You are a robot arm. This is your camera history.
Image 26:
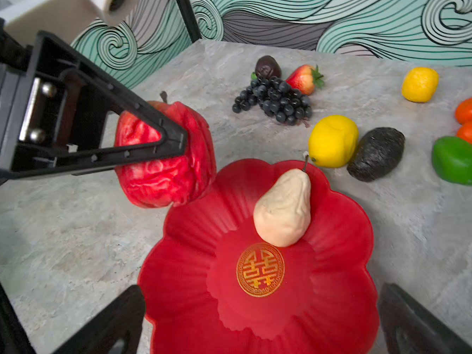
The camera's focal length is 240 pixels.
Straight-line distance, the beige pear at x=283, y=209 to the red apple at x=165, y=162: 15cm.
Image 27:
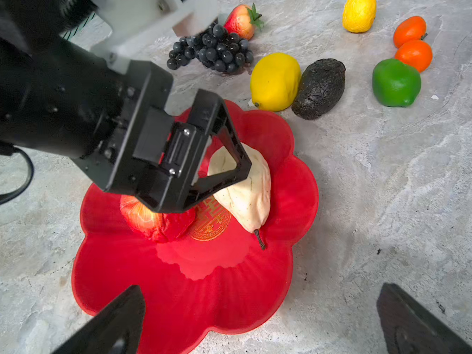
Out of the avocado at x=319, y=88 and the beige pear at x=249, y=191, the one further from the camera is the avocado.
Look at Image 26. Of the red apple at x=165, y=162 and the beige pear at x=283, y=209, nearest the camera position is the red apple.
